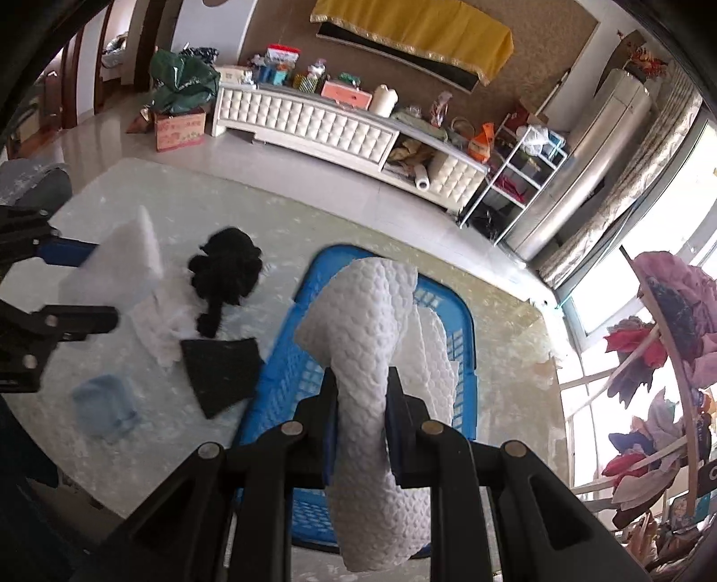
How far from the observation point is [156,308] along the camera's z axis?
10.53 inches

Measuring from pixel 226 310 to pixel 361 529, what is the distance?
0.29m

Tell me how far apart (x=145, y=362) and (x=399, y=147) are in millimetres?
1724

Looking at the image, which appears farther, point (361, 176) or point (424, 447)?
point (361, 176)

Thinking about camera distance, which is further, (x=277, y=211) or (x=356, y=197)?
(x=356, y=197)

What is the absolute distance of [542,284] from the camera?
67.52 inches

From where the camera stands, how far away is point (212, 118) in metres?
1.23

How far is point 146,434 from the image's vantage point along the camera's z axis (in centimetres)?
18.9

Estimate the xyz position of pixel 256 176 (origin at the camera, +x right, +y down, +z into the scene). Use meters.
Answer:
(-0.522, -0.650, 1.199)

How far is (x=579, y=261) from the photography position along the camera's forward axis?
1.48 m

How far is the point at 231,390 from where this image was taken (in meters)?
0.25

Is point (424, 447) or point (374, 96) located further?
point (374, 96)

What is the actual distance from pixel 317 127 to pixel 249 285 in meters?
1.40

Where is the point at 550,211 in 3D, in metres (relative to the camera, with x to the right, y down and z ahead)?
(1.224, -0.611, 1.396)

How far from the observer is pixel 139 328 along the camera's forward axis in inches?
9.65

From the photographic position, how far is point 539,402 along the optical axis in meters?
0.41

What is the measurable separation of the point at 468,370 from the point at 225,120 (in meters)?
1.79

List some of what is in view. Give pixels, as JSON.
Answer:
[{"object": "white textured cloth", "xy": [372, 340]}, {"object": "basket", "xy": [278, 381]}, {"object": "foam block", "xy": [117, 264]}, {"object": "light blue cloth", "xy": [105, 410]}]
